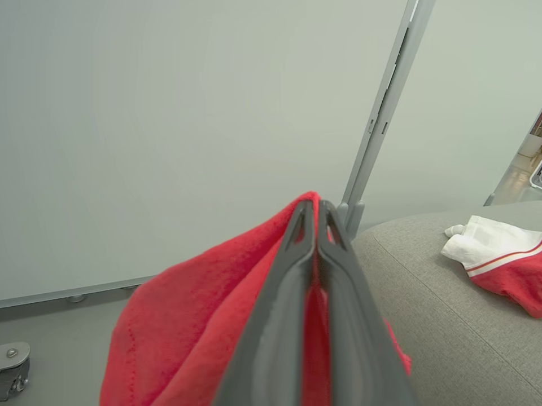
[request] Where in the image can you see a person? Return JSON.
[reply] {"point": null}
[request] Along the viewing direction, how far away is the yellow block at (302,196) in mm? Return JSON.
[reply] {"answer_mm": null}
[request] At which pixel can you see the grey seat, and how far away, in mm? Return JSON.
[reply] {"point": [481, 339], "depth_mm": 338}
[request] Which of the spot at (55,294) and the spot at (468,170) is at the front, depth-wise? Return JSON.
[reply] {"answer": "spot at (55,294)"}
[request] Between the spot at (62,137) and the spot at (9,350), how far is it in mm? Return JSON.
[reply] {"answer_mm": 356}
